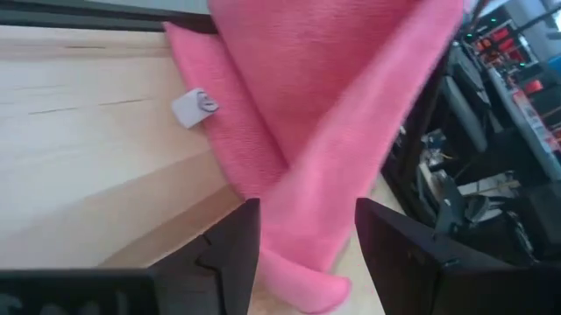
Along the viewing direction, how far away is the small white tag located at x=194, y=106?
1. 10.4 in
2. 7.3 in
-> 2.
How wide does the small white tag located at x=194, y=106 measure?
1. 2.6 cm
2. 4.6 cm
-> 1.
